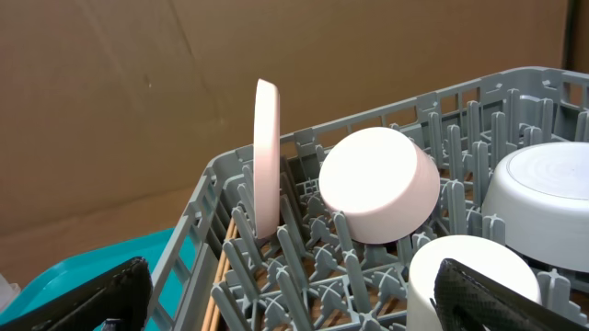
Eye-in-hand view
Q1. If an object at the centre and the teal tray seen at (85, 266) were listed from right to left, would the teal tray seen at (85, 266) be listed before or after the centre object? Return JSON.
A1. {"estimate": "after"}

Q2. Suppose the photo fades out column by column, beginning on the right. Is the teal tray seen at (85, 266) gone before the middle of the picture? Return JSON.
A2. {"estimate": "no"}

